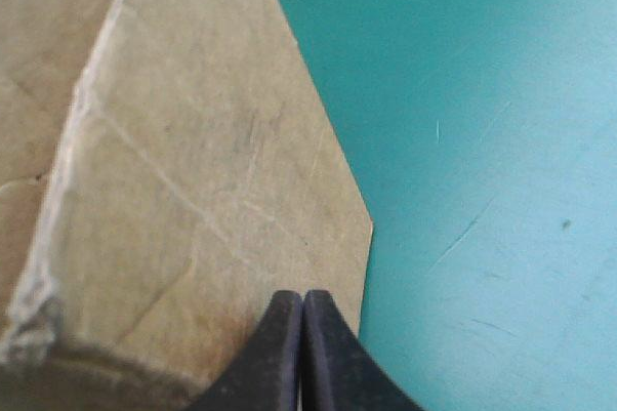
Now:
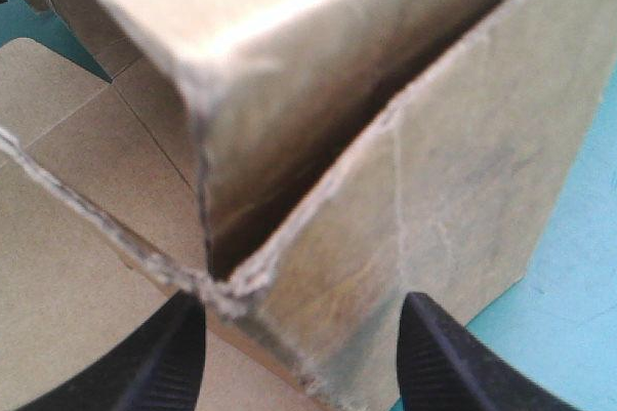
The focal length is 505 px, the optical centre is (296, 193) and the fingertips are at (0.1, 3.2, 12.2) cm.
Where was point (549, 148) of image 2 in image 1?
[289, 99]
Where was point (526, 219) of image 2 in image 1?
[328, 172]
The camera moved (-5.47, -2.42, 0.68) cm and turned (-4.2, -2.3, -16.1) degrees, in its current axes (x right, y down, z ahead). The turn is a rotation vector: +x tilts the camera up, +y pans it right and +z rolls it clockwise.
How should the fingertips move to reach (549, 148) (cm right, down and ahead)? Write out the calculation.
Same point in image 1: (289, 99)
Lens distortion: small
Without the rotation = (289, 99) rotated by (4.2, 2.3, 16.1) degrees = (341, 65)
Parallax in x = 341 - 549 = -208 px
Pixels from centre = 341 - 296 = 45 px
Depth = (focal length * move right - pixels from centre * move ahead) / parallax = (505 * (-5.47) - 45 * 0.68) / (-208) = (-2762.35 - 30.6) / (-208) = -2792.95 / (-208) = 13.4 cm
Right of the camera = (x - centre x) * depth / focal length = (549 - 296) * 13.4 / 505 = 6.7 cm
Down from the camera = (y - centre y) * depth / focal length = (148 - 193) * 13.4 / 505 = -1.2 cm
Offset = (right, down, depth) - fingertips = (6.7, -1.2, 13.4) - (0.1, 3.2, 12.2) = (6.6, -4.4, 1.2) cm
If I closed now, would that point be between the fingertips? no
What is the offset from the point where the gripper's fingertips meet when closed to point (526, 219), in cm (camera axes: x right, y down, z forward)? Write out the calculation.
Same point in image 1: (328, 172)
Lens distortion: small
Without the rotation = (328, 172) rotated by (4.2, 2.3, 16.1) degrees = (358, 148)
Parallax in x = 358 - 526 = -168 px
Pixels from centre = 358 - 296 = 62 px
Depth = (focal length * move right - pixels from centre * move ahead) / parallax = (505 * (-5.47) - 62 * 0.68) / (-168) = (-2762.35 - 42.16) / (-168) = -2804.51 / (-168) = 16.7 cm
Right of the camera = (x - centre x) * depth / focal length = (526 - 296) * 16.7 / 505 = 7.6 cm
Down from the camera = (y - centre y) * depth / focal length = (219 - 193) * 16.7 / 505 = 0.9 cm
Offset = (right, down, depth) - fingertips = (7.6, 0.9, 16.7) - (0.1, 3.2, 12.2) = (7.5, -2.3, 4.5) cm
If I closed now, would that point be between the fingertips? no
